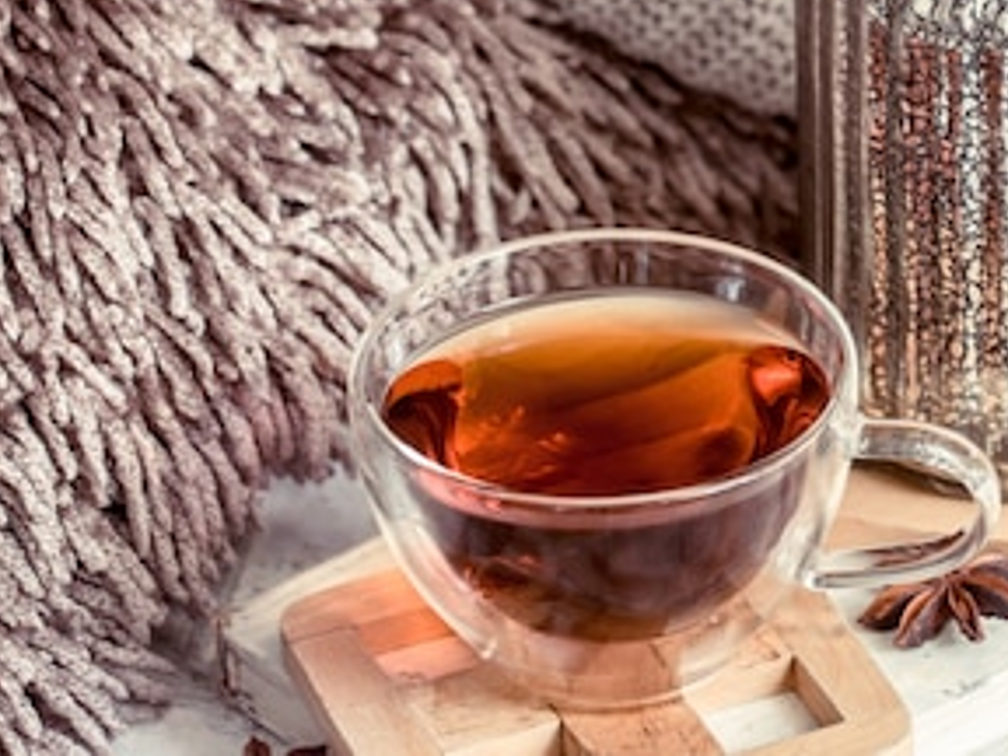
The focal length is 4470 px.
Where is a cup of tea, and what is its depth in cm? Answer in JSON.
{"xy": [628, 453], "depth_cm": 87.3}
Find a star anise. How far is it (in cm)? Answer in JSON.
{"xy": [950, 600], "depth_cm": 91.5}
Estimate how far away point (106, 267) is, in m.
0.91
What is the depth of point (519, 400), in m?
0.89
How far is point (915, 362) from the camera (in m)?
0.93
